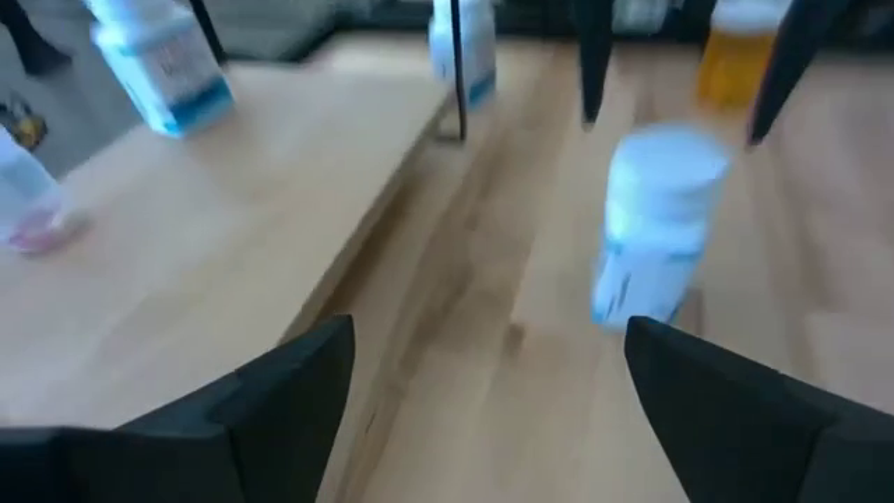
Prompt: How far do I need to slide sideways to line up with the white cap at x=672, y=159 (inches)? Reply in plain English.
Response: The arm's lateral step to align the jaws with the white cap at x=672, y=159 is 2.9 inches right.

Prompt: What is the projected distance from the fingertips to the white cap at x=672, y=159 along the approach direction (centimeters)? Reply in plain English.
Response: The fingertips would draw even with the white cap at x=672, y=159 after a forward move of 7.5 centimeters.

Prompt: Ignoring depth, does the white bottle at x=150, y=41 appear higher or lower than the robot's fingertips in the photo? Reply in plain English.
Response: The white bottle at x=150, y=41 is higher in the photo.

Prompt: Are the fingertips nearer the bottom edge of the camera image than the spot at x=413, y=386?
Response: No.

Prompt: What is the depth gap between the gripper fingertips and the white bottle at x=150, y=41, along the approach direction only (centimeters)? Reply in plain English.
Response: Ignoring sideways offset, the white bottle at x=150, y=41 is ahead of the fingertips along the gripper's axis by 17.4 centimeters.

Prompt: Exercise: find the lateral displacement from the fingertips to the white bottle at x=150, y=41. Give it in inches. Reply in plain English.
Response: The horizontal offset in the image from the tool tip to the white bottle at x=150, y=41 is 6.9 inches left.

